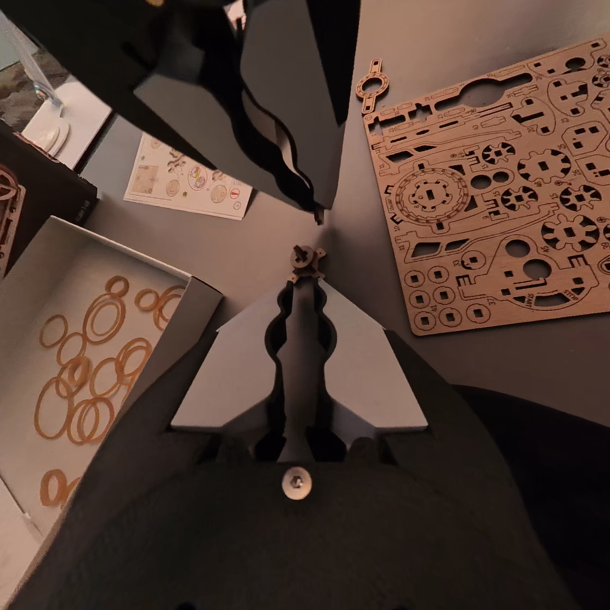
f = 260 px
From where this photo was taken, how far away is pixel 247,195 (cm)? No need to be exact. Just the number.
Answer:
20
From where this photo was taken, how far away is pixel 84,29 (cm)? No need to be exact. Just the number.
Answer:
7
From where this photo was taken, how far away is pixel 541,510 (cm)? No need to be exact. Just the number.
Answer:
9
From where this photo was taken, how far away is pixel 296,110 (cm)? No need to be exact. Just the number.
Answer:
9
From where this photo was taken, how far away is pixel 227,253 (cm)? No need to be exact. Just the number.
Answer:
19
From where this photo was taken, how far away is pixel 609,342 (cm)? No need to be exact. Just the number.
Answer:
11
